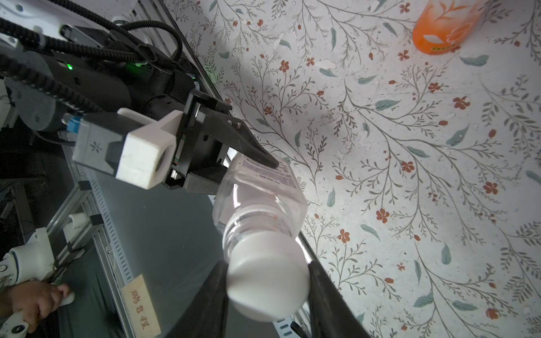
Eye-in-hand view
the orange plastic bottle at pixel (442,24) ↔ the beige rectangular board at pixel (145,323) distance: 78.8 cm
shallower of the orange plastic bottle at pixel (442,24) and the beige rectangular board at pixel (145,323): The orange plastic bottle
